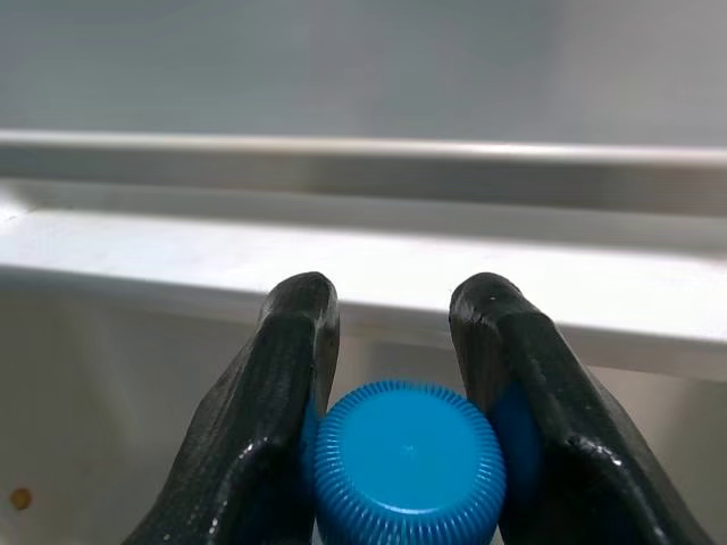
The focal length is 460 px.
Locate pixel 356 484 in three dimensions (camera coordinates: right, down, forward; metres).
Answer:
(-0.001, 0.029, 0.062)

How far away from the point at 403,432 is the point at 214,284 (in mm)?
142

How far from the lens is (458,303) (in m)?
0.098

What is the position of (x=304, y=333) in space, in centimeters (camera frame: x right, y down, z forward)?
(-0.9, 1.0, 7.2)

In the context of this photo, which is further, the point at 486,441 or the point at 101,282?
the point at 101,282

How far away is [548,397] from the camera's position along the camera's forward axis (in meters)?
0.062

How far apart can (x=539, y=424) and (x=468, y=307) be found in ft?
0.108

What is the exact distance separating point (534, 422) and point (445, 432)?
0.042ft

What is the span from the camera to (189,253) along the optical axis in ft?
0.674

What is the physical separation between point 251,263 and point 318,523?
0.144m

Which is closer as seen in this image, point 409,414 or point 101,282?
point 409,414

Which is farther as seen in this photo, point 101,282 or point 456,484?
point 101,282

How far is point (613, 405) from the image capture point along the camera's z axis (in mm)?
62

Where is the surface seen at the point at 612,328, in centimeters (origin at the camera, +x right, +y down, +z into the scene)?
(8.3, 2.1, 15.4)

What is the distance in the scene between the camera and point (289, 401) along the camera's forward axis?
6.1 centimetres

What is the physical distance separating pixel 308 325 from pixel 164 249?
0.157 metres

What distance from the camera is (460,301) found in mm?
96

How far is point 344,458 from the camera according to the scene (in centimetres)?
6.4

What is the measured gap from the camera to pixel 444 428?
68 mm

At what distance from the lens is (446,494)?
0.061 m
